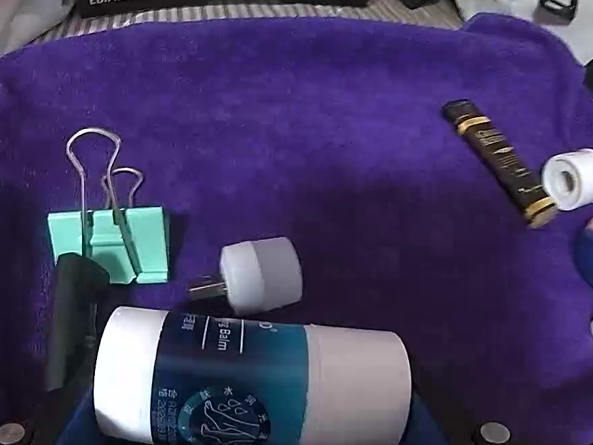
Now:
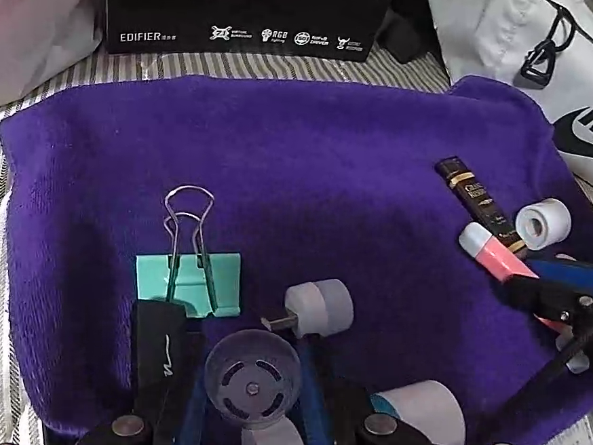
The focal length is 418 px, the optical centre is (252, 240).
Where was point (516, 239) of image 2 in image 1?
[542, 195]
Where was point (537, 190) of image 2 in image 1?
[568, 139]
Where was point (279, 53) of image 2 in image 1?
[265, 2]
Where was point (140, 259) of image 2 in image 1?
[52, 217]
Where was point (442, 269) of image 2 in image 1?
[442, 230]
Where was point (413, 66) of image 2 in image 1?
[424, 11]
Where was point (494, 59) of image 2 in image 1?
out of view
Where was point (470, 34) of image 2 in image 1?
out of view
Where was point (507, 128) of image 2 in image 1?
[529, 68]
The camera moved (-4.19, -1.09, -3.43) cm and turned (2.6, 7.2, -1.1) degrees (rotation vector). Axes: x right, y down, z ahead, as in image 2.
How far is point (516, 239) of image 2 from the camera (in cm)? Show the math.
In image 1: (542, 195)
Lens distortion: too large to triangulate
Depth ≈ 21.7 cm
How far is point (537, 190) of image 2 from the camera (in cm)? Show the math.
In image 1: (568, 139)
Lens distortion: too large to triangulate
Depth ≈ 25.4 cm
